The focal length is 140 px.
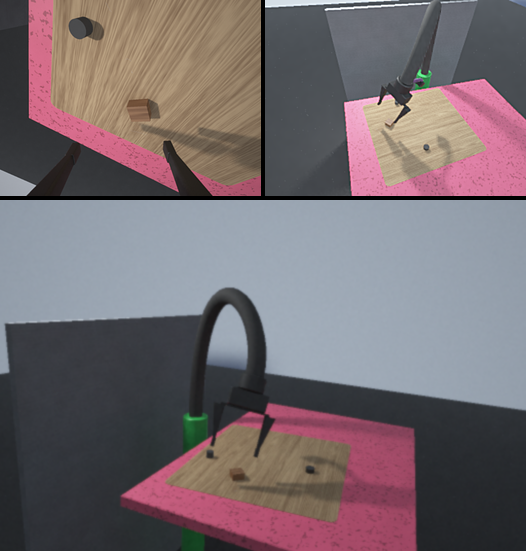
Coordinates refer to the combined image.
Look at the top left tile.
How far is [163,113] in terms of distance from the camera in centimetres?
22.8

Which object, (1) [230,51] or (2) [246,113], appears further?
(2) [246,113]

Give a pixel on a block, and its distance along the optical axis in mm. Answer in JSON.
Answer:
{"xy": [139, 110], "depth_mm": 211}

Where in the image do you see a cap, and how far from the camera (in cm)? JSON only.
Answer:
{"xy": [80, 27], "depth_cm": 15.7}

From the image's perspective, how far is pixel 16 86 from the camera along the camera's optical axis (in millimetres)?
1400

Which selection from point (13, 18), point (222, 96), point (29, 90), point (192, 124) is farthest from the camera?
point (13, 18)

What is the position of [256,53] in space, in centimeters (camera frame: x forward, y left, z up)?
(15.0, -13.6, 4.8)

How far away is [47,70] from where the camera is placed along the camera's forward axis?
0.231 m

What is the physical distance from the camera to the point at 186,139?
0.252m

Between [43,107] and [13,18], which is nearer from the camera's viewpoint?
[43,107]

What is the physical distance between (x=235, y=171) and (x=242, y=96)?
184 millimetres

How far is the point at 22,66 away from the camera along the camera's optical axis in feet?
4.028

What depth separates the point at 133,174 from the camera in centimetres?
195.8

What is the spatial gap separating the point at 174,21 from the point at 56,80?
20.3 cm

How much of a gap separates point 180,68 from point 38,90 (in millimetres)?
258

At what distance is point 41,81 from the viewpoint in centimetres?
25.0

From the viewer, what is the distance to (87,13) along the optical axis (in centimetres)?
16.5

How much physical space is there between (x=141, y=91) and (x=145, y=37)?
0.078 meters

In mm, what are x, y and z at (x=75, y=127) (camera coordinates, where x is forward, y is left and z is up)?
(310, 123, -65)
